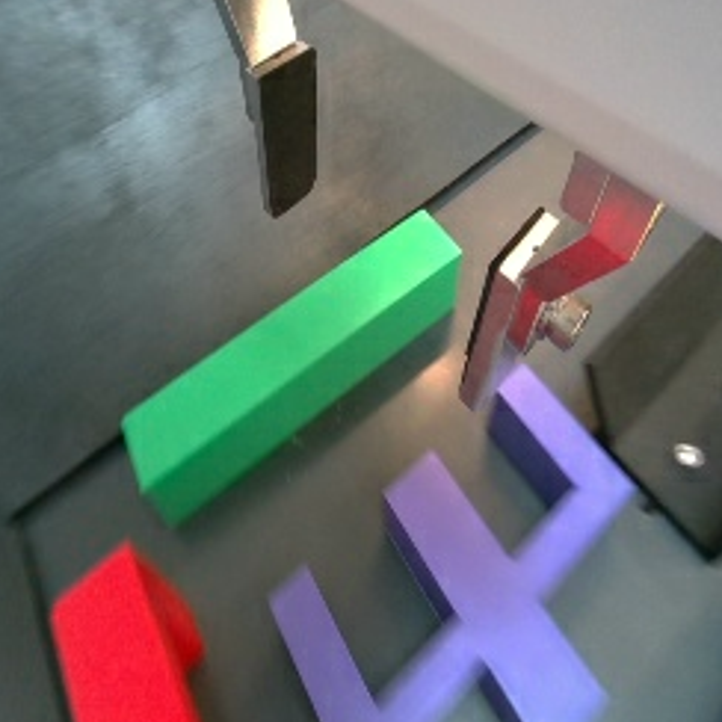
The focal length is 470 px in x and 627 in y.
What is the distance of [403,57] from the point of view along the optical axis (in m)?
0.329

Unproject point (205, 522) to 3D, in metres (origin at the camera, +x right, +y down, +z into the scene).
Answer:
(-0.084, 0.066, 0.248)

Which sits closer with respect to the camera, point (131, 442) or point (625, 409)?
point (131, 442)

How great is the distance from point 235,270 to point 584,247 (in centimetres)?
22.9

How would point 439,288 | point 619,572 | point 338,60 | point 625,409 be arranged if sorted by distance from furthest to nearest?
point 338,60 → point 439,288 → point 625,409 → point 619,572

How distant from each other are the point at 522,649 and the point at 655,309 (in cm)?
15.8

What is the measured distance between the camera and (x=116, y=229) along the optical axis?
0.262 meters

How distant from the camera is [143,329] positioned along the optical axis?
26.9 centimetres

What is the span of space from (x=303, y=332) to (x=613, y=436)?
171 mm

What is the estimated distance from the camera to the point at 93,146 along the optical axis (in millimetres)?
256

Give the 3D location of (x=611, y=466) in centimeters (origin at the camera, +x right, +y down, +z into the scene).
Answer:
(11.7, 3.7, 21.9)

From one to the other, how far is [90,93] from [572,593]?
0.323m

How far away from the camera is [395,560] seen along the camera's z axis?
234 millimetres

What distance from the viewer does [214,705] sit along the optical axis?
207 millimetres

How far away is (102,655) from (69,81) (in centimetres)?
22.7

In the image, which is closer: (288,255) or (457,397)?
(457,397)

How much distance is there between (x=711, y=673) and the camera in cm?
20.6

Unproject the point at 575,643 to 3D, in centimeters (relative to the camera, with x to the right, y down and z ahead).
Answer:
(9.8, 9.7, 21.3)

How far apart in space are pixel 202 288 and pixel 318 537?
0.133 m

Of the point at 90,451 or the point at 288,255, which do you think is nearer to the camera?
the point at 90,451

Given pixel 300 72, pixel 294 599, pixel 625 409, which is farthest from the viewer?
pixel 625 409

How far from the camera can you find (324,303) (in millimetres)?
264

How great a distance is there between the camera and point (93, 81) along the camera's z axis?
0.256m
